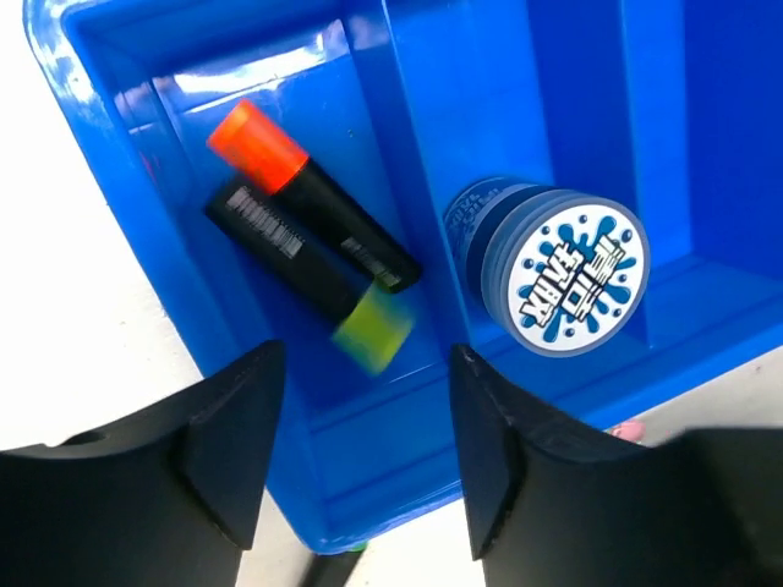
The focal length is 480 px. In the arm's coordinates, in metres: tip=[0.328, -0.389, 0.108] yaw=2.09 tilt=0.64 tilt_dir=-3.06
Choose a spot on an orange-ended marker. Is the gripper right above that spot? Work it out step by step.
Orange-ended marker: at (294, 184)
Where the gripper would land: (327, 293)
Gap right in the picture ≈ -0.011 m
Gap up in the picture ≈ 0.045 m
Picture right, in the arm's axes = (cos(yaw), sin(yaw)) = (cos(2.09), sin(2.09)) = (-0.496, 0.868)
Picture up, in the arm's axes = (-sin(yaw), cos(yaw)) = (-0.868, -0.496)
Move = gap right × picture right + gap up × picture up = -0.011 × (-0.496, 0.868) + 0.045 × (-0.868, -0.496) = (-0.034, -0.032) m
New position = tip + move = (0.328, -0.389) + (-0.034, -0.032) = (0.294, -0.421) m
Distance to move = √((-0.034)² + (-0.032)²) = 0.047 m
Lined up (within 0.02 m)? 0.047 ≥ 0.02, so no
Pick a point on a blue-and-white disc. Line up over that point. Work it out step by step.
Blue-and-white disc: at (575, 275)
Where the gripper would land: (327, 293)
Gap right in the picture ≈ 0.085 m
Gap up in the picture ≈ 0.014 m
Picture right, in the arm's axes = (cos(yaw), sin(yaw)) = (cos(2.09), sin(2.09)) = (-0.496, 0.868)
Picture up, in the arm's axes = (-sin(yaw), cos(yaw)) = (-0.868, -0.496)
Move = gap right × picture right + gap up × picture up = 0.085 × (-0.496, 0.868) + 0.014 × (-0.868, -0.496) = (-0.054, 0.067) m
New position = tip + move = (0.328, -0.389) + (-0.054, 0.067) = (0.274, -0.322) m
Distance to move = √((-0.054)² + 0.067²) = 0.086 m
Lined up already (within 0.02 m)? 0.086 ≥ 0.02, so no
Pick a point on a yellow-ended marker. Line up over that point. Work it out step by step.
Yellow-ended marker: at (365, 325)
Where the gripper would land: (327, 293)
Gap right in the picture ≈ 0.016 m
Gap up in the picture ≈ -0.016 m
Picture right, in the arm's axes = (cos(yaw), sin(yaw)) = (cos(2.09), sin(2.09)) = (-0.496, 0.868)
Picture up, in the arm's axes = (-sin(yaw), cos(yaw)) = (-0.868, -0.496)
Move = gap right × picture right + gap up × picture up = 0.016 × (-0.496, 0.868) + (-0.016) × (-0.868, -0.496) = (0.006, 0.022) m
New position = tip + move = (0.328, -0.389) + (0.006, 0.022) = (0.334, -0.367) m
Distance to move = √(0.006² + 0.022²) = 0.023 m
Lined up already (within 0.02 m)? 0.023 ≥ 0.02, so no
